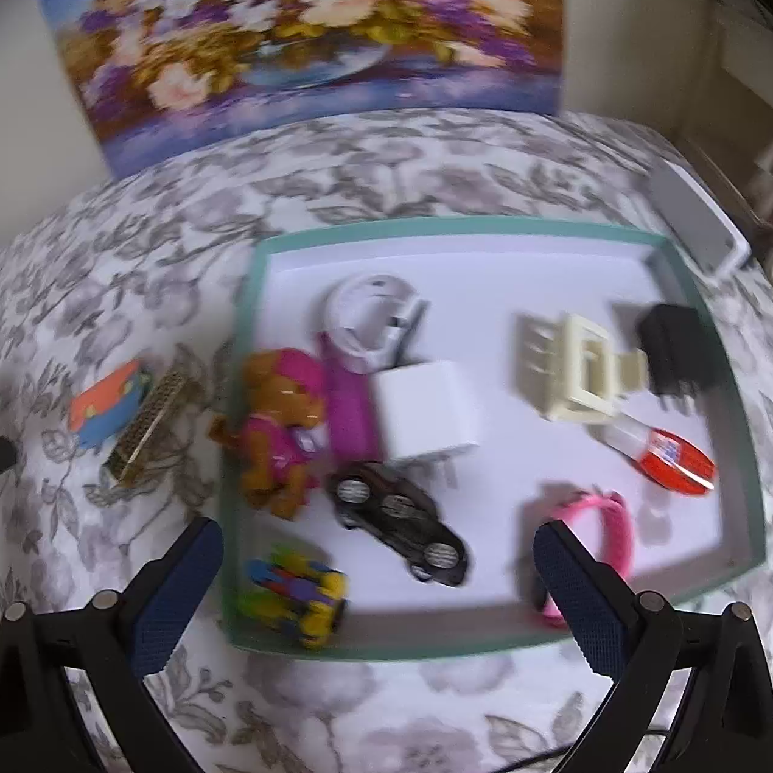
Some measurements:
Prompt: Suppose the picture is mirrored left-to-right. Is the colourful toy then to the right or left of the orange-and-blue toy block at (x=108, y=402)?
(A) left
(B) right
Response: A

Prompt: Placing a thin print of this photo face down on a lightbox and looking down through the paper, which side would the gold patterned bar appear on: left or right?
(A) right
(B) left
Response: A

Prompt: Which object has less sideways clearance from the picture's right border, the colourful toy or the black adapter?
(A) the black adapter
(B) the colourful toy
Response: A

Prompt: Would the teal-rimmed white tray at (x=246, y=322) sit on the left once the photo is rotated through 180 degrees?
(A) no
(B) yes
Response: A

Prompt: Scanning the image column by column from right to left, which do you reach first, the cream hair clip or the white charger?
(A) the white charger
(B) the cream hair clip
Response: B

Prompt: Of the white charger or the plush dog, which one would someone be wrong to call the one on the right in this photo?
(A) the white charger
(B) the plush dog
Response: B

